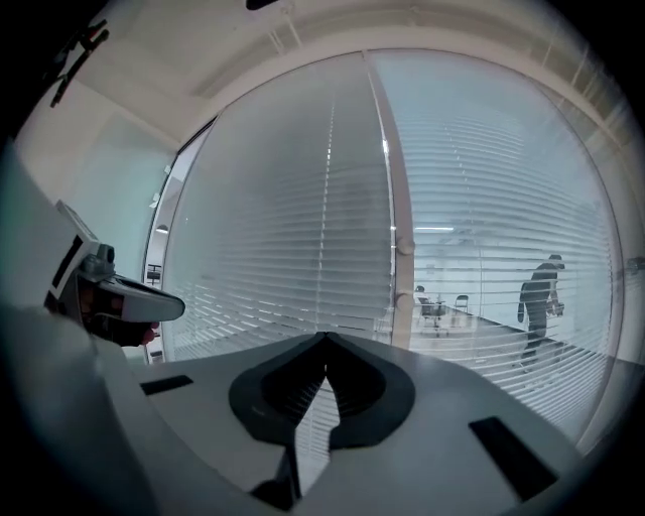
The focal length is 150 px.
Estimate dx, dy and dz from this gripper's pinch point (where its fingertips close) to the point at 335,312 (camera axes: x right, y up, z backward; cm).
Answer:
(3.1, -6.8, -20.5)

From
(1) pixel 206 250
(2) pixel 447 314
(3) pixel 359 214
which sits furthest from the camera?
(1) pixel 206 250

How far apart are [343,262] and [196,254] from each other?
0.596 metres

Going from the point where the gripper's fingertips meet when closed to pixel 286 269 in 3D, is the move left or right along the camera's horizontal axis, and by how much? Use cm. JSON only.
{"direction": "left", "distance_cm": 8.6}

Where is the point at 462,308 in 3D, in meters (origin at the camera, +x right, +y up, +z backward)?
(0.262, -0.100, -0.222)

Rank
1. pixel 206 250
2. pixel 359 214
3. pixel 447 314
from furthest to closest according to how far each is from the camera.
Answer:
pixel 206 250
pixel 359 214
pixel 447 314

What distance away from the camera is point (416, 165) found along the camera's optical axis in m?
0.288

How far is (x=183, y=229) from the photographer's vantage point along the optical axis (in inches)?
23.35

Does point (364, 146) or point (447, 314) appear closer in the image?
point (447, 314)

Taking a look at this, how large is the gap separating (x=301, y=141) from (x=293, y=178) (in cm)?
14.8

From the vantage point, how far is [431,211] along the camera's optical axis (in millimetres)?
268

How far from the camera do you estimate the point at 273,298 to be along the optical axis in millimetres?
369

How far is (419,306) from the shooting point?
24.9 cm

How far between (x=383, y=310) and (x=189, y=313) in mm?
711

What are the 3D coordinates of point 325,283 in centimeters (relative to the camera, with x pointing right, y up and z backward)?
(0.2, -6.1, -33.1)

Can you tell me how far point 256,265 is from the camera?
40.0 centimetres

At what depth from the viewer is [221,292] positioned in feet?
1.413

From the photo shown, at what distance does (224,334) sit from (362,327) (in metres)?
0.426

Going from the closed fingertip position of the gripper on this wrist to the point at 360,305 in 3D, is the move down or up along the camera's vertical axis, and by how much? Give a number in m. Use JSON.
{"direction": "down", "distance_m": 0.047}

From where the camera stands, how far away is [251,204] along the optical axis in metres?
0.444

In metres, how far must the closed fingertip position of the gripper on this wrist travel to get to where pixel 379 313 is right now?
0.215

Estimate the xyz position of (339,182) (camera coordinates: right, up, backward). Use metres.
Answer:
(0.038, 0.183, -0.358)

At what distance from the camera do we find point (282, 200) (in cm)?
40.7

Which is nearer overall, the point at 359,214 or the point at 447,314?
the point at 447,314

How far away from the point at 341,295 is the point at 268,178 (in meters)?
0.410

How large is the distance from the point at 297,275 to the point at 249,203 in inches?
11.62

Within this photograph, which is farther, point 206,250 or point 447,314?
point 206,250
